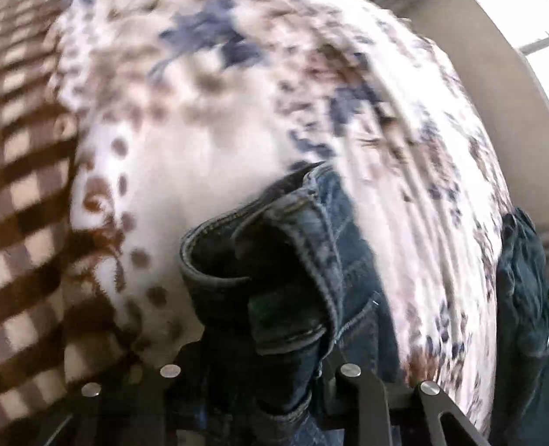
How much farther from the camera is point (119,42) than point (36,179)? Answer in m. Digits only.
0.050

Which one is less deep in the scene, point (95,159) or point (242,23)?
point (95,159)

Point (242,23) and point (36,179): distance? Answer in m. Digits only.
0.253

Estimate depth: point (287,22). Answer in m. Digits only.
0.277

How distant is point (95,159) from point (287,22)? Answer in m. Digits only.
0.294

